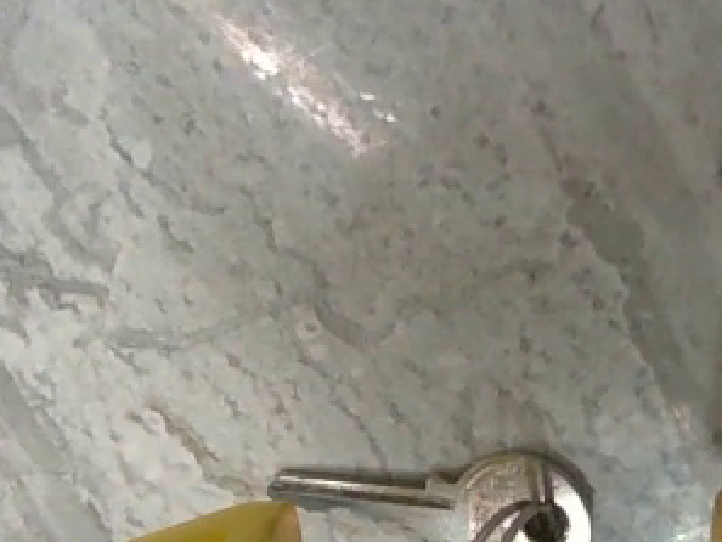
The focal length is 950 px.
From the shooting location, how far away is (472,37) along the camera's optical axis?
0.093m

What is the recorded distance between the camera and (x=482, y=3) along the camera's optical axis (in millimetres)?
91

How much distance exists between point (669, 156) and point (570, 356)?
25mm

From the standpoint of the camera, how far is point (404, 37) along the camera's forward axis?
0.095 metres

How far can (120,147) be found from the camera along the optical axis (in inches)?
4.41

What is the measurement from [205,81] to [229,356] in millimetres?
33

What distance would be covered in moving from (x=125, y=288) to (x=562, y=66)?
0.196ft

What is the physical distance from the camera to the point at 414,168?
101mm

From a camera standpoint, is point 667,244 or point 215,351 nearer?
point 667,244

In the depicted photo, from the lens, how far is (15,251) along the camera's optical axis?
0.403ft

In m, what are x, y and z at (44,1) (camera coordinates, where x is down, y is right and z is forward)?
(-0.030, -0.035, 0.108)

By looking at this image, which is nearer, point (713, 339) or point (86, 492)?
point (713, 339)

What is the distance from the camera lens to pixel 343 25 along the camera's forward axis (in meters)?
0.097

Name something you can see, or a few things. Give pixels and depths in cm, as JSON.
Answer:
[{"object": "key", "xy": [424, 497], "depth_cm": 11.6}]

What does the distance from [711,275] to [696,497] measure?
0.027m

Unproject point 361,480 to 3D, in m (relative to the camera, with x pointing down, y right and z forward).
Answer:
(0.025, 0.000, 0.119)

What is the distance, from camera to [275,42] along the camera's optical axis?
0.100m

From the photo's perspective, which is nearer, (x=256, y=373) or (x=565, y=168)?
(x=565, y=168)
